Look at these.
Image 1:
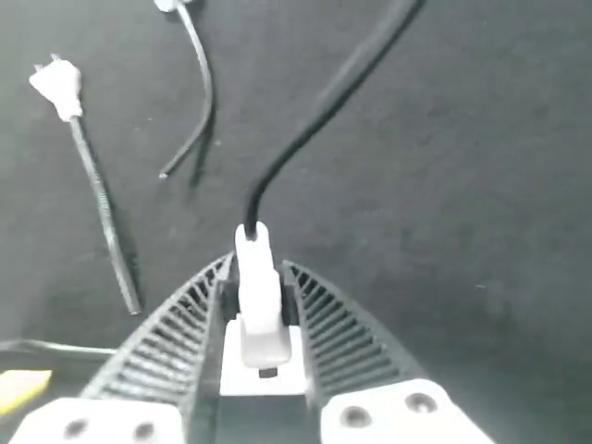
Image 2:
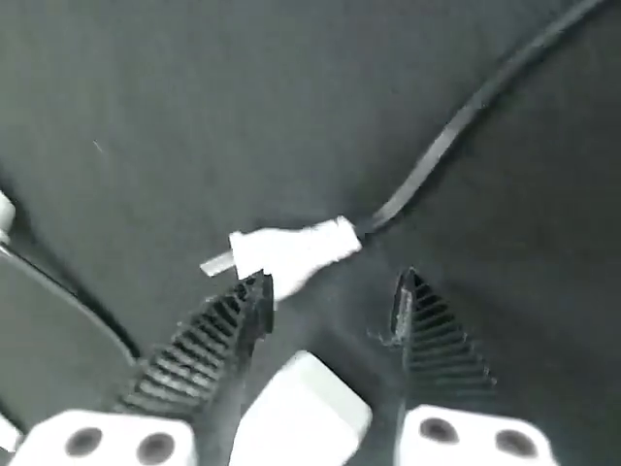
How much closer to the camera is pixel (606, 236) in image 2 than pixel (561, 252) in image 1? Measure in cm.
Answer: 2.8
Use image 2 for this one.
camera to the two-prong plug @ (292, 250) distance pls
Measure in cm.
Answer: 15.0
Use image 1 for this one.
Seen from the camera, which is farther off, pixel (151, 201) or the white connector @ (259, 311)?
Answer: pixel (151, 201)
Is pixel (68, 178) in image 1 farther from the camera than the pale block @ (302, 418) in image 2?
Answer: Yes.
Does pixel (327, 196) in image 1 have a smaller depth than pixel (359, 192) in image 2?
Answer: No.
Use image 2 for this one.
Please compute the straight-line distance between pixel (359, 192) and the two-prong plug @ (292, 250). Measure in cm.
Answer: 3.0
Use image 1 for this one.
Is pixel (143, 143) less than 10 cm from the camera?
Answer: No.
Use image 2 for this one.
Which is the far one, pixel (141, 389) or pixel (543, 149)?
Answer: pixel (543, 149)
